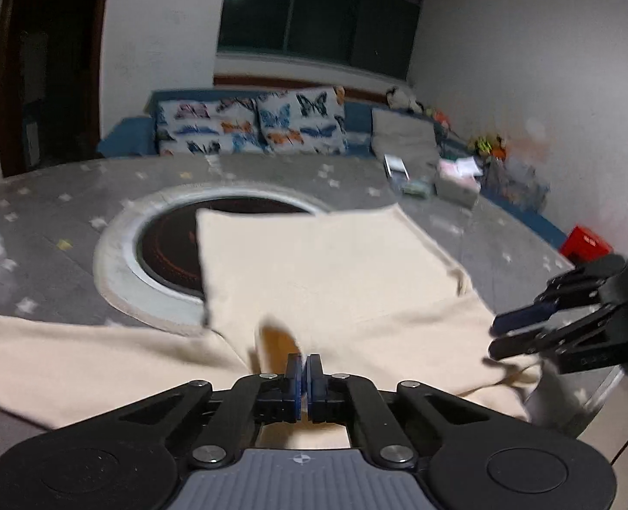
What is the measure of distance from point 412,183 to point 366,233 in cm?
25.7

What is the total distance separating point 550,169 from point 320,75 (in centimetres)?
197.3

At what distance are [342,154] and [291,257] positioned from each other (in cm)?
192.5

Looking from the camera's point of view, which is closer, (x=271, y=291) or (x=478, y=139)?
(x=271, y=291)

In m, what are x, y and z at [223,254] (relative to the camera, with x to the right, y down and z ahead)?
(-0.090, -0.001, 0.312)

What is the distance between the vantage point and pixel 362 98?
248.3 cm

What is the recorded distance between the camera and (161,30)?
4.897ft

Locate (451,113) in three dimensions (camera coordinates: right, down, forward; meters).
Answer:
(1.254, -1.320, 2.542)

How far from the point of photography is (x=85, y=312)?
0.212 m

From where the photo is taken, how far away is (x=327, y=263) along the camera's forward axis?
0.327 metres

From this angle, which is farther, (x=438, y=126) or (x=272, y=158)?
(x=438, y=126)

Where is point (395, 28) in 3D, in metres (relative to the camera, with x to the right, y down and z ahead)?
(0.855, -2.370, 2.638)

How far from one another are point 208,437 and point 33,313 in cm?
25.5

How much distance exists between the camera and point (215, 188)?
0.458 meters

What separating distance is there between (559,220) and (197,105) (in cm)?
248.3

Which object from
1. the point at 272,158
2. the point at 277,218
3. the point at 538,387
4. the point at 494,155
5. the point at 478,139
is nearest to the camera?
the point at 538,387

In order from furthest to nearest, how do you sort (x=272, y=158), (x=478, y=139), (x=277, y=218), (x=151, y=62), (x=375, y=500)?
1. (x=478, y=139)
2. (x=151, y=62)
3. (x=272, y=158)
4. (x=277, y=218)
5. (x=375, y=500)

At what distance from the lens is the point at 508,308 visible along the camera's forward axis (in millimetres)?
313

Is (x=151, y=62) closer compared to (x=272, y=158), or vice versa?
(x=272, y=158)

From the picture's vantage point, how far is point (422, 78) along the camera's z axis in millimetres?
2799

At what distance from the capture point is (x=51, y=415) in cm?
12.9

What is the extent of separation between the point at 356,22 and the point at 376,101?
0.953 meters

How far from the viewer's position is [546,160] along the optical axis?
5.823ft
